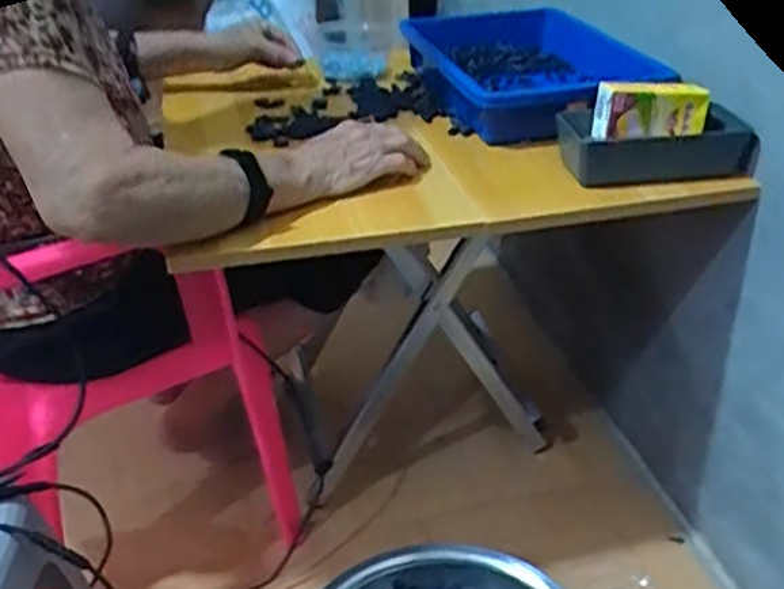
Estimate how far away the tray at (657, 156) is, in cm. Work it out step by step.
Edges: (559, 147), (759, 141)
Real size ≈ 21.0 cm
Size in the image = √((759 - 559)² + (147 - 141)²) = 200 px
Focal length ≈ 820 px
Distance from the camera = focal length · real size / size in the image = 820 · 21.0 / 200 = 86.1 cm
